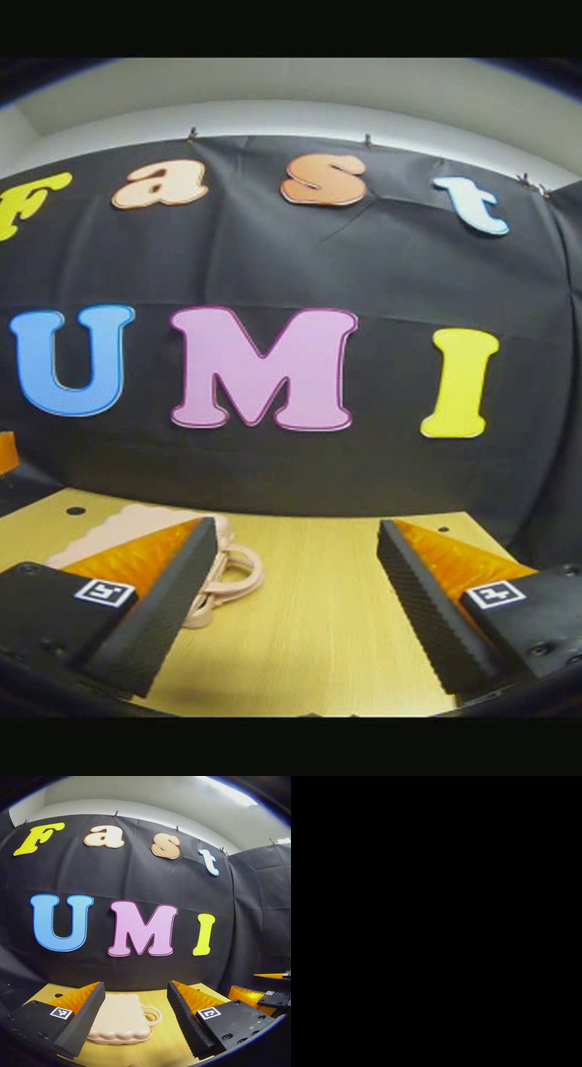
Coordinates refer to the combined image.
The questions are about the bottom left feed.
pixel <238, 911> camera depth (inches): 32.4
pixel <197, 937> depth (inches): 28.6
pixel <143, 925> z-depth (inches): 25.0
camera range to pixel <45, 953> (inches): 20.6
